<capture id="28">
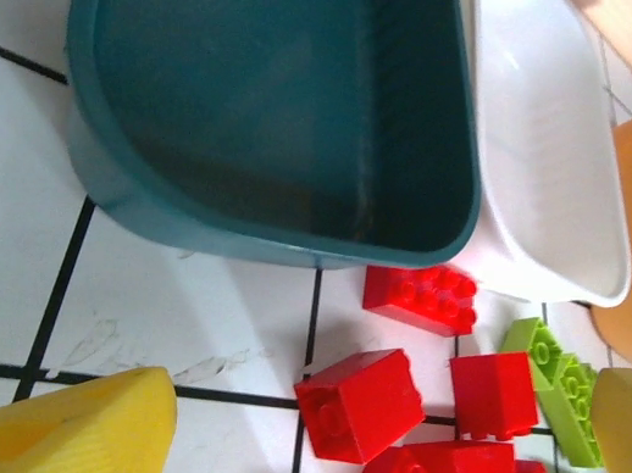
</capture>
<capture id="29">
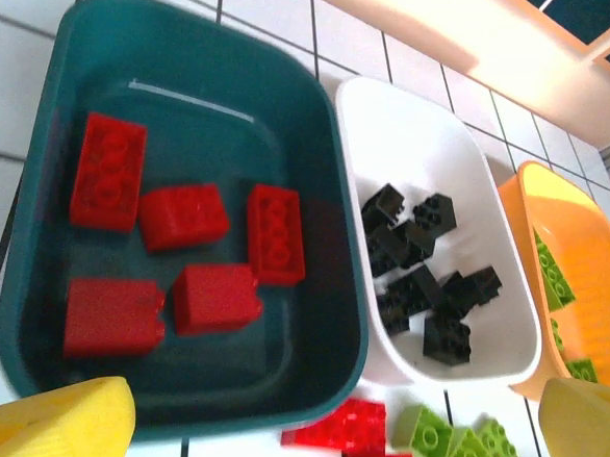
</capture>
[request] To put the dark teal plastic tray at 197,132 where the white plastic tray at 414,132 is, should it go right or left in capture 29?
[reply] right
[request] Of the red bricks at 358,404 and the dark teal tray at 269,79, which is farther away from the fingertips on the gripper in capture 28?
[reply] dark teal tray
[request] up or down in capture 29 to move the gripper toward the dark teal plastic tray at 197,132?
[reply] up
